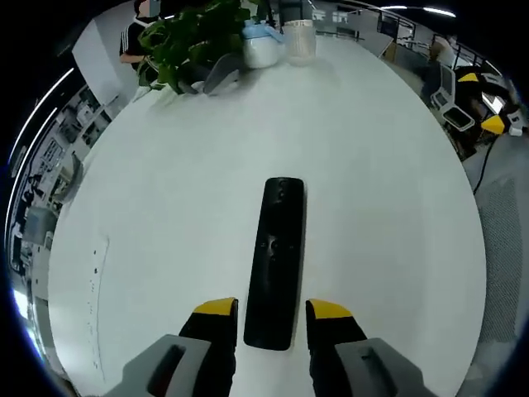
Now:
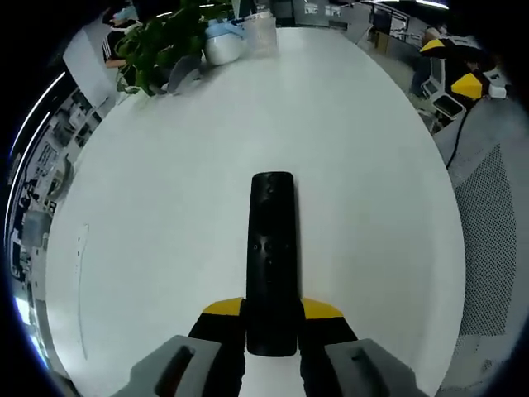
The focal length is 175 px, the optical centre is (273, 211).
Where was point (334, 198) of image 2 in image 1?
[405, 224]
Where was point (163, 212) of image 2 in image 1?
[227, 234]
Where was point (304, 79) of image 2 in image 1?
[352, 96]
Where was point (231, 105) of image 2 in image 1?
[288, 115]
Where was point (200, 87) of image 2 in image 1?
[237, 89]
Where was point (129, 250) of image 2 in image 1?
[176, 278]
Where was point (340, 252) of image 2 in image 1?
[412, 271]
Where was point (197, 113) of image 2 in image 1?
[246, 119]
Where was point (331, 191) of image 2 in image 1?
[403, 217]
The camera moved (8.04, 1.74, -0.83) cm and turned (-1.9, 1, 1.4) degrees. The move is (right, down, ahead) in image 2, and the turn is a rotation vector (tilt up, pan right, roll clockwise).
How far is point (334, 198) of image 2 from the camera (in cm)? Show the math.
Match in image 1: (405, 224)
Lens distortion: too large to triangulate
Estimated depth ~ 15.6 cm
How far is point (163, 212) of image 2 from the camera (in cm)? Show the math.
Match in image 1: (227, 234)
Lens distortion: too large to triangulate
Estimated depth ~ 17.3 cm
